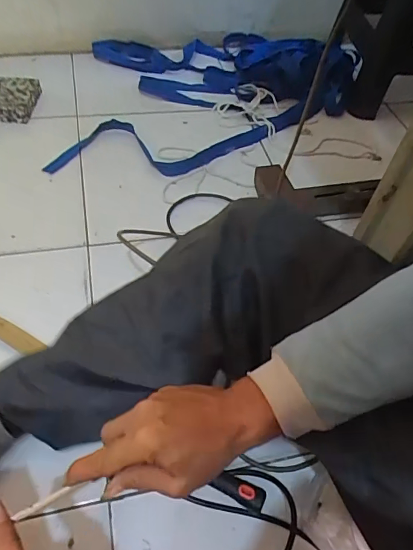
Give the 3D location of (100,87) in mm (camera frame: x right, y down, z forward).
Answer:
(-238, -421, 946)

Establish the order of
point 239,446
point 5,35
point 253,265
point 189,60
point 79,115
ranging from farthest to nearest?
point 5,35 → point 189,60 → point 79,115 → point 253,265 → point 239,446

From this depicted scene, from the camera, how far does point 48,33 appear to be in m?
1.18

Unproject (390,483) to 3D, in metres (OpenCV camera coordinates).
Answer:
(0.163, 0.185, 0.372)

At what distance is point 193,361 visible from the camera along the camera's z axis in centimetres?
43.3

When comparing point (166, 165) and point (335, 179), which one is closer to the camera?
point (166, 165)

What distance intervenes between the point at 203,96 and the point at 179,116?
9.8cm

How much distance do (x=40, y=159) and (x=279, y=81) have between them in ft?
1.94

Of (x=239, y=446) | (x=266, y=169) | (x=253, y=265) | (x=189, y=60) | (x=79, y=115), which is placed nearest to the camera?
(x=239, y=446)

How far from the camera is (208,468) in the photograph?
35.1 cm

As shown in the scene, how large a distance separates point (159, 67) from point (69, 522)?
96.5cm

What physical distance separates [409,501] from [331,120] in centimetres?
88.0

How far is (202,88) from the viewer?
1.02 meters

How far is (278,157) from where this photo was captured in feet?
3.02

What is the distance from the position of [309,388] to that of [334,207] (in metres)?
0.54

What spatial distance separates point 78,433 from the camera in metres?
0.47

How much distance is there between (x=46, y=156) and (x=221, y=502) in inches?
27.16

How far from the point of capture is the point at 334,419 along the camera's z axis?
364mm

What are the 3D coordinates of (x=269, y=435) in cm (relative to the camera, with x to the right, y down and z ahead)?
(5.5, 13.9, 36.4)

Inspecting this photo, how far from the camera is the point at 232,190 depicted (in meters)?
0.82

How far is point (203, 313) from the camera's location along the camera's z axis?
433 millimetres

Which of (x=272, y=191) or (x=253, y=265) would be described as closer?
(x=253, y=265)

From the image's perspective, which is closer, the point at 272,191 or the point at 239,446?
the point at 239,446
